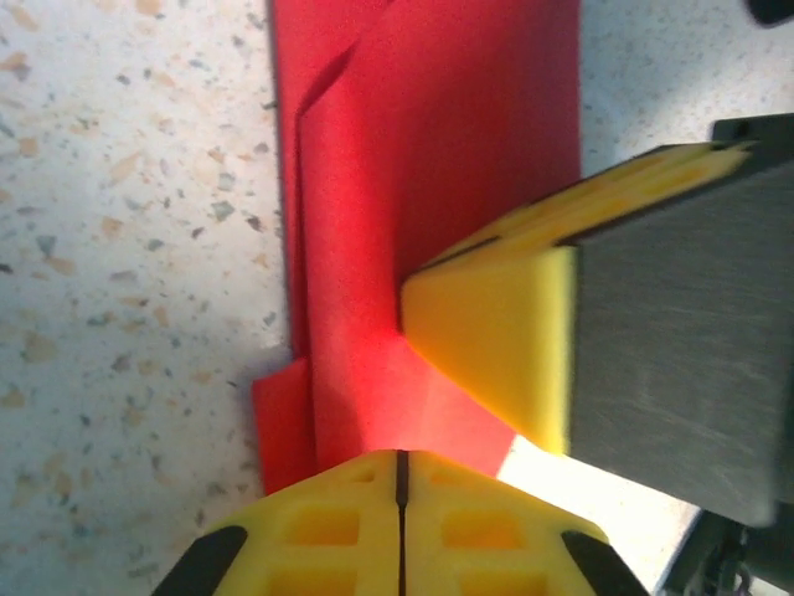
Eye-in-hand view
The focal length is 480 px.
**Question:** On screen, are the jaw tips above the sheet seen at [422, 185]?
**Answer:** No

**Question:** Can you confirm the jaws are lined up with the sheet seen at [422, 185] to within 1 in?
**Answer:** No

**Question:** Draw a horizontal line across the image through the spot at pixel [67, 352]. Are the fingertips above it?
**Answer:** No

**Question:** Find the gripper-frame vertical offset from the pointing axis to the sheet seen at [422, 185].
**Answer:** 48 mm up

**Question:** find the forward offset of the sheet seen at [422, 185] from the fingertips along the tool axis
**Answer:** 33 mm

